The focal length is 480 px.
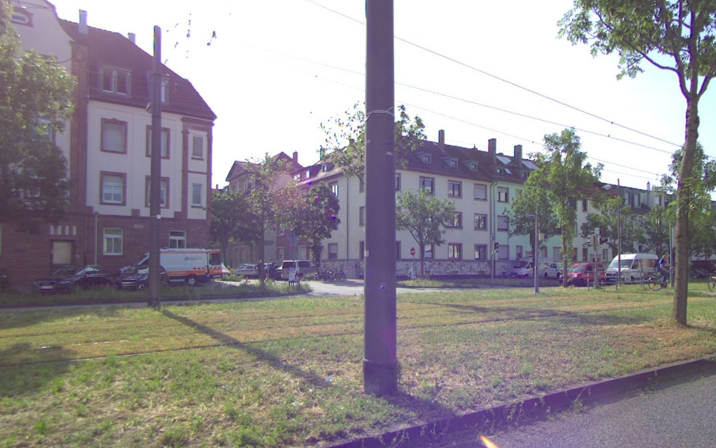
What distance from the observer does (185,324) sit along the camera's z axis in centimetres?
979

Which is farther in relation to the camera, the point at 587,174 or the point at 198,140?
the point at 198,140

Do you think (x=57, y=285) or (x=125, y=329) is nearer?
(x=125, y=329)

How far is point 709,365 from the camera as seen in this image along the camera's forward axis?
6569mm

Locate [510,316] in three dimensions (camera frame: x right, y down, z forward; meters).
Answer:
(3.62, 2.12, 11.26)

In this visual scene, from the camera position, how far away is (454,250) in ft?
164

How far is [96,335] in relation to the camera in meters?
8.30

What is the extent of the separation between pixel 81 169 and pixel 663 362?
111 ft

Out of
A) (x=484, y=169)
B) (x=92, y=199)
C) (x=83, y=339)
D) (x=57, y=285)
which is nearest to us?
(x=83, y=339)

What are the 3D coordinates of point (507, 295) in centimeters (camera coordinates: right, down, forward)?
(559, 257, 1783)

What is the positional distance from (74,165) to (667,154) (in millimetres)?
39937

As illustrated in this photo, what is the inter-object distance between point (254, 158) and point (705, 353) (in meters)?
26.2

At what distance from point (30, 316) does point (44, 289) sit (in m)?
10.6

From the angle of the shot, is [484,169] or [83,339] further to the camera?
[484,169]

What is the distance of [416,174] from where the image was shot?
4727 cm

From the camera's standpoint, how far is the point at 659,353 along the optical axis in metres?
6.43

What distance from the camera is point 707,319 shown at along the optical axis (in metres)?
10.3

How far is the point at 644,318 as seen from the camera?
32.2 ft

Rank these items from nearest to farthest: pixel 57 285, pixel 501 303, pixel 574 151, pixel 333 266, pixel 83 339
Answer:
pixel 83 339 < pixel 501 303 < pixel 57 285 < pixel 574 151 < pixel 333 266

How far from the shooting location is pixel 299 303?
14571 millimetres

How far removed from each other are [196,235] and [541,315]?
29.1m

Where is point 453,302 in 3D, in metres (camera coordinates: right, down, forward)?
(3.00, 2.35, 14.87)

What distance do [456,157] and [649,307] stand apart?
4201 cm
